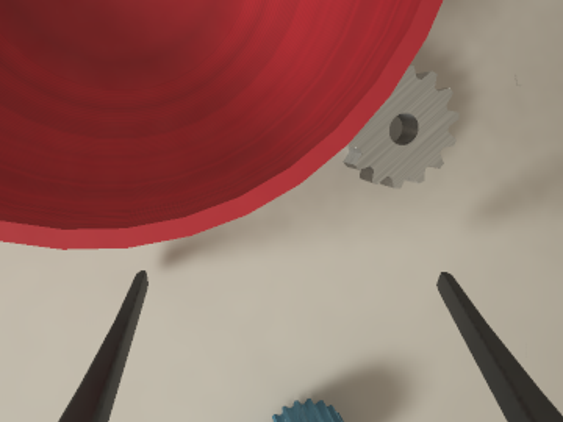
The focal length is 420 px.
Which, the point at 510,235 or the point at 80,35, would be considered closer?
the point at 80,35

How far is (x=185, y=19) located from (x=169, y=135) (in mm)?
25

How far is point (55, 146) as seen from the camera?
77 millimetres

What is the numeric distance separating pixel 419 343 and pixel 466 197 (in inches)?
1.71

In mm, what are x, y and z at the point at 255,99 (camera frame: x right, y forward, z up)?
(-5, 84, 22)

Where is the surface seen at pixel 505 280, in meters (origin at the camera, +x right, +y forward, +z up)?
(0.064, 0.127, -0.020)

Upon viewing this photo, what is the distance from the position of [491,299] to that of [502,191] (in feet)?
0.104

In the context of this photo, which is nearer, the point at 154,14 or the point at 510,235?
the point at 154,14

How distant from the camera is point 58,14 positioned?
8.3 cm

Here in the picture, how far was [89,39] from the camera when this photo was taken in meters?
0.085

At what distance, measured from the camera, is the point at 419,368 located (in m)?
0.127

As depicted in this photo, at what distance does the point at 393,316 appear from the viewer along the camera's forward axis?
0.121m

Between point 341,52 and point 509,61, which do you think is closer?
point 341,52

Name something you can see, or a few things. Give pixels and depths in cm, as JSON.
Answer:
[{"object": "gear", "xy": [413, 136], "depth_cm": 10.4}]

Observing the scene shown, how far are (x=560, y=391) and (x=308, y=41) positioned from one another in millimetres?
137

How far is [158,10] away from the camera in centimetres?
8.8

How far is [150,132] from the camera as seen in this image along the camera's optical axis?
8.4 cm

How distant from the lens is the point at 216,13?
90 mm
